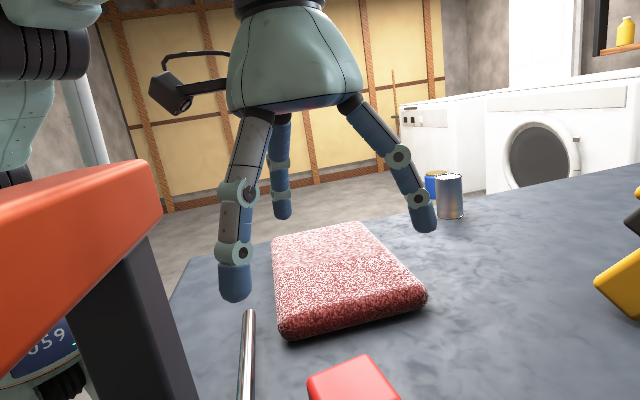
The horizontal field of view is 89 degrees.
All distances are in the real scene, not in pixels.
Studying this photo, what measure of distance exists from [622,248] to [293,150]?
15.768 ft

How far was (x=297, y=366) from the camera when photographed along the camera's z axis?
403 millimetres

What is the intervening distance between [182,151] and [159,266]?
236.1 centimetres

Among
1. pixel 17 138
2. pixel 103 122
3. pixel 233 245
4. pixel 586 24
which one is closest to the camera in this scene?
pixel 233 245

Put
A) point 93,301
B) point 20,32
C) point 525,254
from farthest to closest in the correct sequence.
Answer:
point 525,254, point 20,32, point 93,301

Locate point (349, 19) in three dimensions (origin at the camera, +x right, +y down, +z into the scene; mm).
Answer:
(439, -2684, 4876)

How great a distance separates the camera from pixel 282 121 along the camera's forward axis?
261mm

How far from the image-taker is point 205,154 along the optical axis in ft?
16.279

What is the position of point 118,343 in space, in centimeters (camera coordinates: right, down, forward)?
(-15.3, 10.9, 24.8)

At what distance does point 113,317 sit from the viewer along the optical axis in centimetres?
24.3

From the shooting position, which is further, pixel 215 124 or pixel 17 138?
pixel 215 124

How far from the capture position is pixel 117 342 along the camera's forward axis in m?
0.248

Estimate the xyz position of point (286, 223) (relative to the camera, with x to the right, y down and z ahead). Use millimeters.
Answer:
(-374, 263, 3663)

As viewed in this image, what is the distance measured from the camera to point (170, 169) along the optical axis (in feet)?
16.153

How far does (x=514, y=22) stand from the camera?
4.083 m

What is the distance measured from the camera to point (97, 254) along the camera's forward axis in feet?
0.615

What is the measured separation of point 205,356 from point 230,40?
5.017 meters

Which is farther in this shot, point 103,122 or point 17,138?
point 103,122

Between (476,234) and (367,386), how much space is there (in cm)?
49.0

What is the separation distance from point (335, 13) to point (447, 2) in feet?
5.955

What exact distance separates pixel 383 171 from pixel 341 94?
5.391m

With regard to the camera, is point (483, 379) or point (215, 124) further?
point (215, 124)

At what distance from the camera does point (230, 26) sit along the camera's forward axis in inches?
181.94
